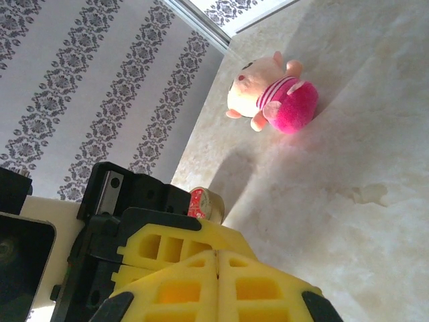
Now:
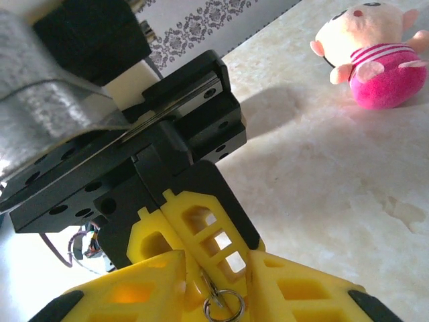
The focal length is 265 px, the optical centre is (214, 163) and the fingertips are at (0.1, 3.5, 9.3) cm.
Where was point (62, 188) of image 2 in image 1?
out of view
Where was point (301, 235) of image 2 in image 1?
[311, 266]
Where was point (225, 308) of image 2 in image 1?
out of view
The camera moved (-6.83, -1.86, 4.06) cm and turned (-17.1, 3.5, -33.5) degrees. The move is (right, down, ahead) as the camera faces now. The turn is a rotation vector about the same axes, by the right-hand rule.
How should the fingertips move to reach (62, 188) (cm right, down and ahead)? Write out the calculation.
Match in image 1: out of view, so can't triangulate
Depth ≈ 9.8 cm
Right of the camera = (x - centre x) × depth / focal length = (62 - 214) × 9.8 / 265 = -5.6 cm
Down from the camera = (y - centre y) × depth / focal length = (188 - 163) × 9.8 / 265 = 0.9 cm
From the fingertips = (right, down, depth) - fingertips = (-5.6, 0.9, 9.8) - (0.1, 3.5, 9.3) = (-5.7, -2.6, 0.5) cm
Between the fingers? no
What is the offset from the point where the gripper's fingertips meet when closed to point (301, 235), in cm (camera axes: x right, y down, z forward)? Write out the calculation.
Match in image 1: (311, 266)
Lens distortion: small
Corrected for the turn = (311, 266) rotated by (17.1, -3.5, 33.5) degrees = (242, 213)
Shift in x = 242 - 301 = -59 px
Pixels from centre = 242 - 214 = 28 px
Depth = (focal length × move right - pixels from centre × move ahead) / shift = (265 × (-6.83) - 28 × 4.06) / (-59) = (-1809.95 - 113.68) / (-59) = -1923.63 / (-59) = 32.6 cm
Right of the camera = (x - centre x) × depth / focal length = (301 - 214) × 32.6 / 265 = 10.7 cm
Down from the camera = (y - centre y) × depth / focal length = (235 - 163) × 32.6 / 265 = 8.9 cm
From the fingertips = (right, down, depth) - fingertips = (10.7, 8.9, 32.6) - (0.1, 3.5, 9.3) = (10.6, 5.4, 23.3) cm
Between the fingers? no
